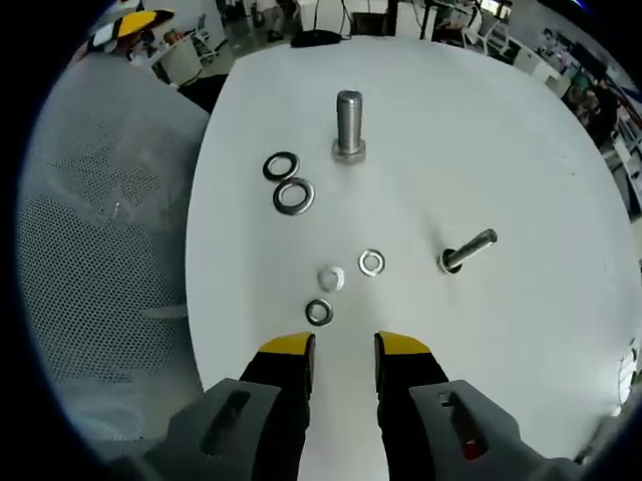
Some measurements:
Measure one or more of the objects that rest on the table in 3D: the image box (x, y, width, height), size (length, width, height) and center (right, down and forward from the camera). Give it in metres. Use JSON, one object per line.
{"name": "silver metal bolt", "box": [439, 228, 59, 46], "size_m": [0.018, 0.016, 0.059], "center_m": [0.092, 0.008, 0.114]}

